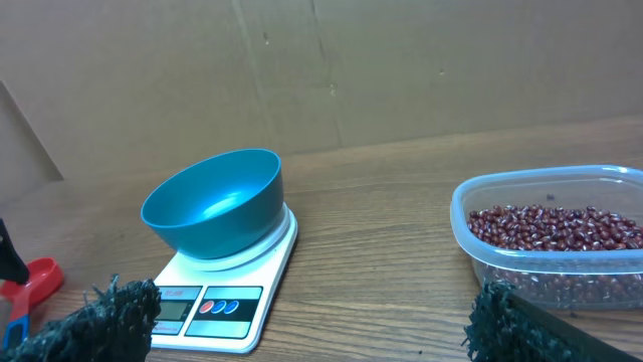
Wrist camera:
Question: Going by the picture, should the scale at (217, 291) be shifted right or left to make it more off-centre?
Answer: left

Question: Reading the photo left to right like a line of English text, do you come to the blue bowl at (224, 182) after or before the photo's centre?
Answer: before

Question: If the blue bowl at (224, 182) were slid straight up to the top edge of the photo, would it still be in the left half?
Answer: yes

